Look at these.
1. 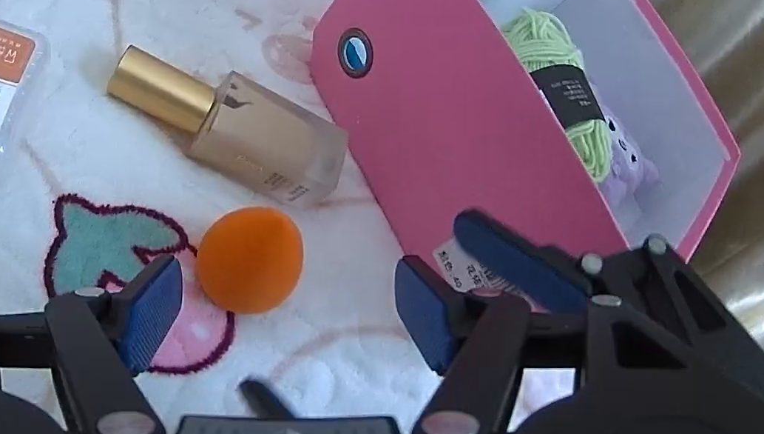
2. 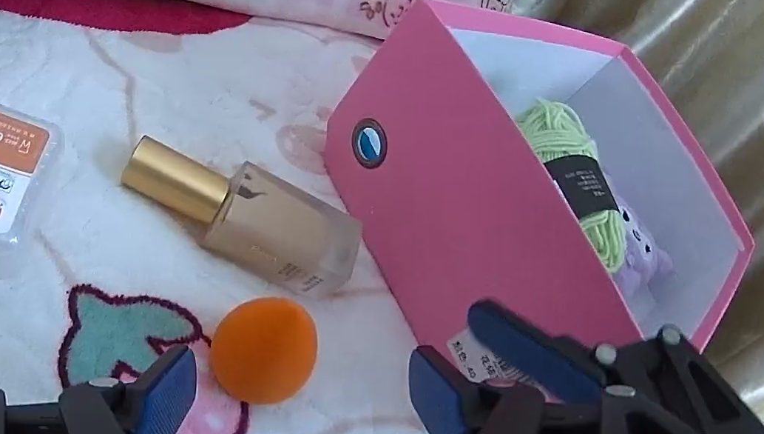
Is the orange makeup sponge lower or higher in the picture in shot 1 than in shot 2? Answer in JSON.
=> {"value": "higher"}
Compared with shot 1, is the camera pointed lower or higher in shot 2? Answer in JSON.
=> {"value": "higher"}
